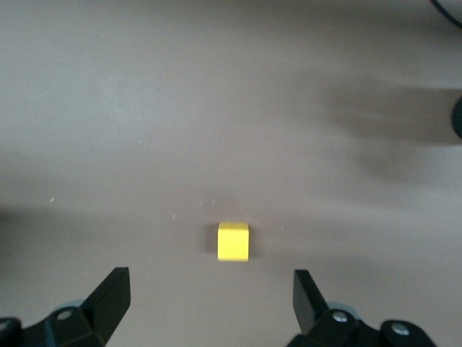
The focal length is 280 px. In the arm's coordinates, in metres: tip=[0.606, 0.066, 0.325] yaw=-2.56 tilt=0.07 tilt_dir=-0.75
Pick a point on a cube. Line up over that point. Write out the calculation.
Cube: at (233, 241)
Where the gripper would land: (228, 200)
Offset right in the image ~ 0.008 m
Offset up in the image ~ -0.060 m
Image right, in the arm's axes = (cos(yaw), sin(yaw)) = (cos(-2.56), sin(-2.56)) = (-0.836, -0.549)
Image up, in the arm's axes = (-sin(yaw), cos(yaw)) = (0.549, -0.836)
Move = offset right * image right + offset up * image up = 0.008 * (-0.836, -0.549) + (-0.060) * (0.549, -0.836) = (-0.040, 0.046) m
Goal = tip + move = (0.606, 0.066) + (-0.040, 0.046) = (0.566, 0.112) m
Length of the move = sqrt((-0.040)**2 + 0.046**2) = 0.061 m
Lined up before moving (within 0.02 m)? 0.061 >= 0.02, so no
